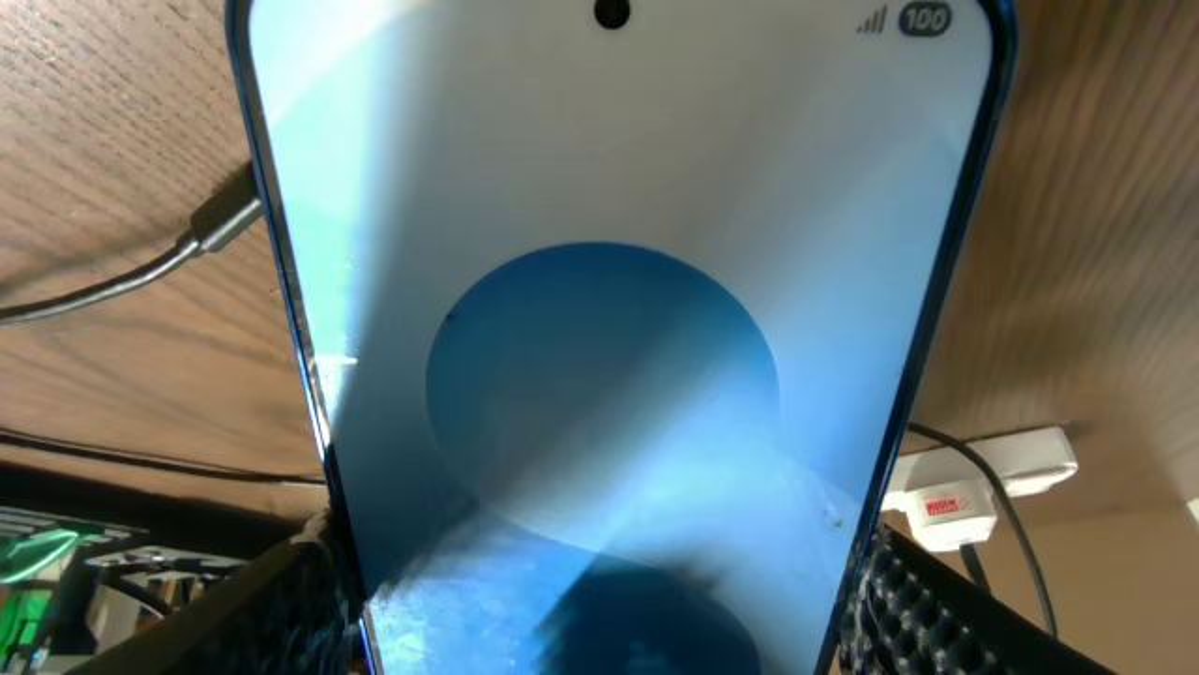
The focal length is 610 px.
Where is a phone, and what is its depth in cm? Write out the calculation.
Position in the image: (619, 199)
Endpoints: (295, 337), (930, 337)
Size in the image = 930 - 295 = 635 px
True size ~ 7.5 cm
Depth = focal length * true size / size in the image = 610 * 7.5 / 635 = 7.2 cm
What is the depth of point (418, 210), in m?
0.067
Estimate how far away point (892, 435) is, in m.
0.076
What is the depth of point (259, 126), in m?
0.063
